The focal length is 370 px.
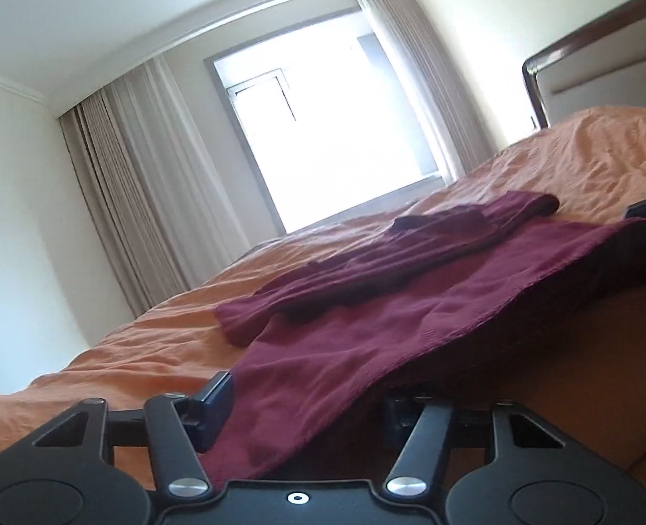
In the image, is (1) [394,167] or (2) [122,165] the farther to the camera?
(1) [394,167]

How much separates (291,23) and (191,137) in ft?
4.37

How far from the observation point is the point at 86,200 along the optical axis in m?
2.66

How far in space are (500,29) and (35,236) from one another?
3.25 meters

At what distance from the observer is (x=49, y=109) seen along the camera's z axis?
7.877 feet

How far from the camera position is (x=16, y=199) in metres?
1.73

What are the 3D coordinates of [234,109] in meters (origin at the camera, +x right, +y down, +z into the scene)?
(-0.706, -1.267, 2.833)

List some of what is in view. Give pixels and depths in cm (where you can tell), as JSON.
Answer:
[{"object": "maroon shirt", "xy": [394, 306]}, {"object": "bright window", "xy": [329, 131]}, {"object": "orange bed cover", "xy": [154, 346], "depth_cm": 48.1}, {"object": "dark-framed headboard", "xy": [603, 66]}]

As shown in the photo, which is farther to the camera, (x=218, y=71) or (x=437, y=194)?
(x=218, y=71)

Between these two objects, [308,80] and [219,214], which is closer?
[219,214]

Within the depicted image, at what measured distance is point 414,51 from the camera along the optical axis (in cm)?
269.9

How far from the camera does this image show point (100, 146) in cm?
264.3

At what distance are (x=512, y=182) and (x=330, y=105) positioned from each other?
306.5 cm

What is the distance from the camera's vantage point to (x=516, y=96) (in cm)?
214.8

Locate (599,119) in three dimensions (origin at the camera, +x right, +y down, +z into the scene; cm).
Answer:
(74.1, -39.6, 74.0)

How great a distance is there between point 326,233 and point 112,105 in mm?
2807

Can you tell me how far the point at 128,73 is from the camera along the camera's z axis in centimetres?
258.9

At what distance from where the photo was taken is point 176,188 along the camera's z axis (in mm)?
2773
